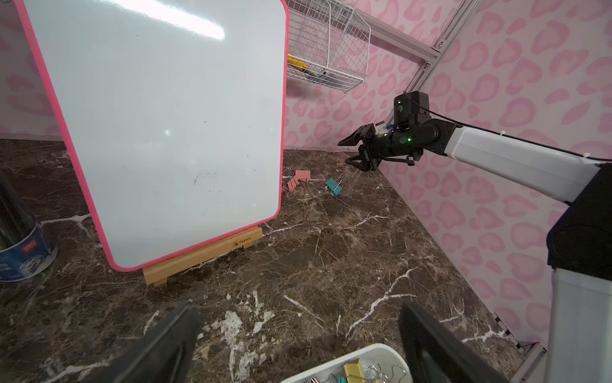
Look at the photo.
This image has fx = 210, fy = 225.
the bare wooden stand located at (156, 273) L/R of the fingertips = left
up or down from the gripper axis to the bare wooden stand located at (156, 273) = down
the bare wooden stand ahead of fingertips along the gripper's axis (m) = 0.160
